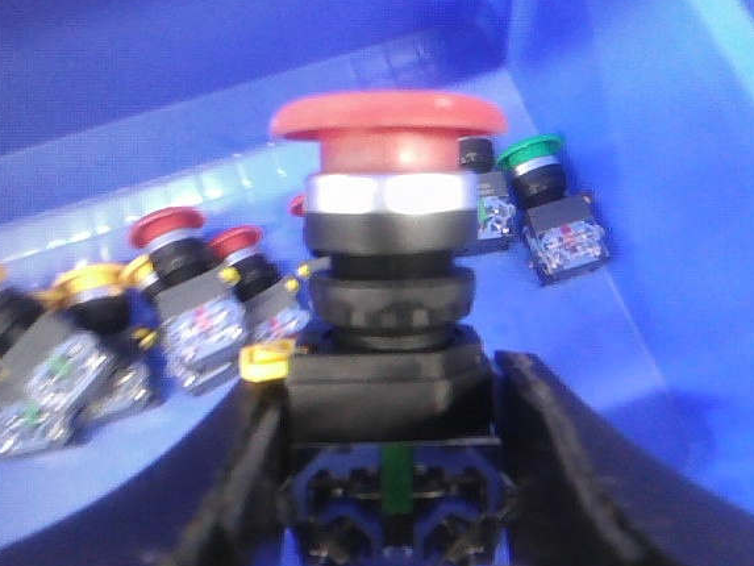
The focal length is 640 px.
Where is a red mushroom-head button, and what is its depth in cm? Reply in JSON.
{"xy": [386, 115], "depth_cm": 8.8}
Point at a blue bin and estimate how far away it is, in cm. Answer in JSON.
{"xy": [682, 228], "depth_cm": 28.5}
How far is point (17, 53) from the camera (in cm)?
31.6
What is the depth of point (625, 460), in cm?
7.8
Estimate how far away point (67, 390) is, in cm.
28.7
